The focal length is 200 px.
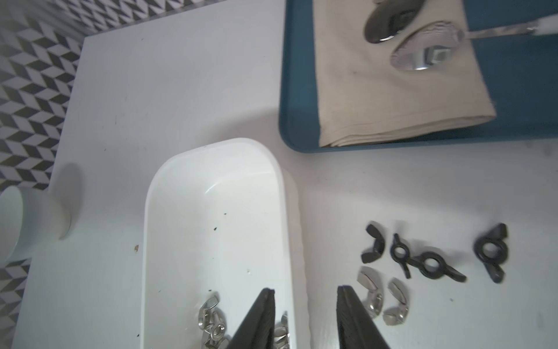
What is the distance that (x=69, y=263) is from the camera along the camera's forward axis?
32.9cm

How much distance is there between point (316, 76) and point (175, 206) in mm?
208

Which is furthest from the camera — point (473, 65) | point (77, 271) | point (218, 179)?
point (77, 271)

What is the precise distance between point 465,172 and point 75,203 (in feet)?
1.795

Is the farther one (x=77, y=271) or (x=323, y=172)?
(x=77, y=271)

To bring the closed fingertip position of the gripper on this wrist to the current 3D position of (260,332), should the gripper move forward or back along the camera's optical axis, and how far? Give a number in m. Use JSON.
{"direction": "back", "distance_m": 0.030}

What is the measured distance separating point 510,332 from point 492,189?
3.83 inches

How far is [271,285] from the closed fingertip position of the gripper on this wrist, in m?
0.121

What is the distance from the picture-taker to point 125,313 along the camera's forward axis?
273 mm

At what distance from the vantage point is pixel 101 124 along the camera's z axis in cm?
34.7

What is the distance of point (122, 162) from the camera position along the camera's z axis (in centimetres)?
31.3

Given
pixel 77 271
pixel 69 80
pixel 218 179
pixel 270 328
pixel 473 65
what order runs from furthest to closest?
pixel 69 80, pixel 77 271, pixel 218 179, pixel 473 65, pixel 270 328

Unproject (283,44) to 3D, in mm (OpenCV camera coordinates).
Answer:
(0, -144, 225)

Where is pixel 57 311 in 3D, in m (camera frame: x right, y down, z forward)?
(-0.379, 0.205, 0.326)

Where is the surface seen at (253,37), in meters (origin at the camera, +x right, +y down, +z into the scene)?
(-0.039, -0.173, 0.255)

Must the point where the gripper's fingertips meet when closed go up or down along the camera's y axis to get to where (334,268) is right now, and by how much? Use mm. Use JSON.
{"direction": "down", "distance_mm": 28}

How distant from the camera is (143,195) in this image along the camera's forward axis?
0.287 m

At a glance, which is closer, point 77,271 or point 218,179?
point 218,179

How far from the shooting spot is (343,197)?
0.191m

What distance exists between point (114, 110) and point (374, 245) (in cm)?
44.2

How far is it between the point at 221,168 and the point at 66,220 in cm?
34.8

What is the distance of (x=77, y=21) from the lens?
0.409 meters

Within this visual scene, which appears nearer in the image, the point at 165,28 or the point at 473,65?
the point at 473,65

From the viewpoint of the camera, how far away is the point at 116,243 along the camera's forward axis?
29.5 centimetres

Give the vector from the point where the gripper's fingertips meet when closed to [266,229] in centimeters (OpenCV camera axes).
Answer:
(-2.4, 0.0, 11.8)

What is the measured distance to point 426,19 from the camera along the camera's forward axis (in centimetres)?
16.6

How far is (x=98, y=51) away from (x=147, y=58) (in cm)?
16.8
